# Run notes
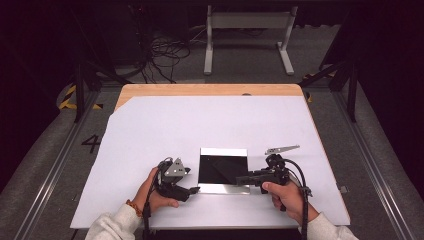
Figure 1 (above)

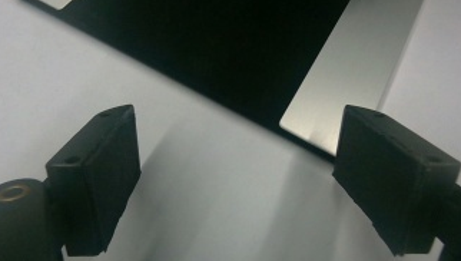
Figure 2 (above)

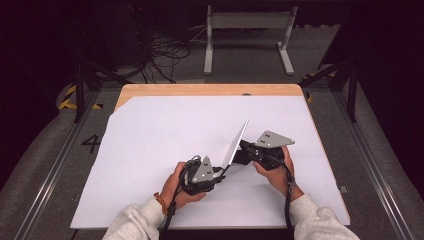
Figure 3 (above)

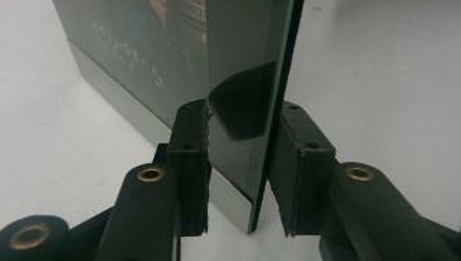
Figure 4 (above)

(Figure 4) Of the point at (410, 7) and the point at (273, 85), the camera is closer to the point at (273, 85).
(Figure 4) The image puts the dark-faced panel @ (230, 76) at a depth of 8.9 centimeters.
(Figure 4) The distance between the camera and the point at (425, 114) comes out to 15.9 centimeters.
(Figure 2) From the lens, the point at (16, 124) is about 10.8 centimeters away.
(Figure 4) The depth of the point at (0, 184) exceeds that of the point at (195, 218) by 9.1 centimeters.
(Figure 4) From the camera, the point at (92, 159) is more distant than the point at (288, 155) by 8.8 centimeters.
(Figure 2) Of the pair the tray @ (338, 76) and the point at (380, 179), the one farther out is the tray @ (338, 76).
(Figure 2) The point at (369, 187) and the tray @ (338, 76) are 6.3 centimeters apart.
